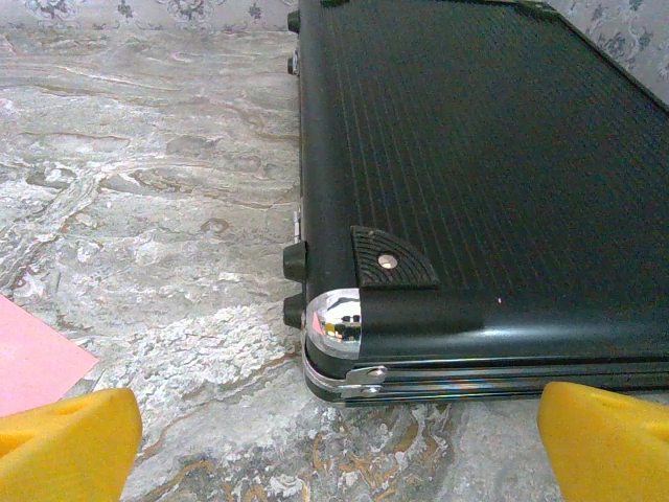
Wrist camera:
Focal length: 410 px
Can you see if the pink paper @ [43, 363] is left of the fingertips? yes
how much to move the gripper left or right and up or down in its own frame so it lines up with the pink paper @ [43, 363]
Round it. left: 12 cm, down: 4 cm
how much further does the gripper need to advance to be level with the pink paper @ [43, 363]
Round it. 6 cm
